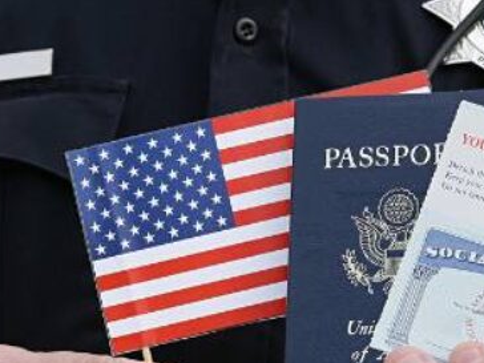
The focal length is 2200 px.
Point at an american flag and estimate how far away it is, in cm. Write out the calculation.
Pixel: (194, 221)
Edges: (101, 303), (420, 72)
Span in the image = sqrt((420 - 101)^2 + (303 - 72)^2) = 394 px
Physical span: about 16.6 cm
Depth = focal length * physical span / span in the image = 2200 * 16.6 / 394 = 92.7 cm
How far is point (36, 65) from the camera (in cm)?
99.9
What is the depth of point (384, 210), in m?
0.895
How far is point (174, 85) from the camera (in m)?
0.987
